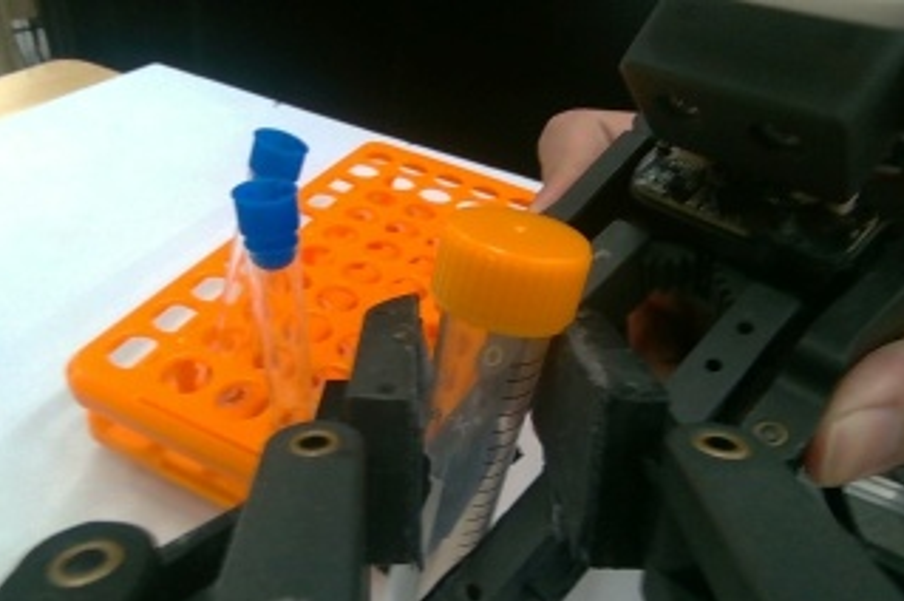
The cap at column 511, row 267 appears at a camera distance of 3.2 inches.
The cap at column 511, row 267 is approximately 0.8 inches in width.
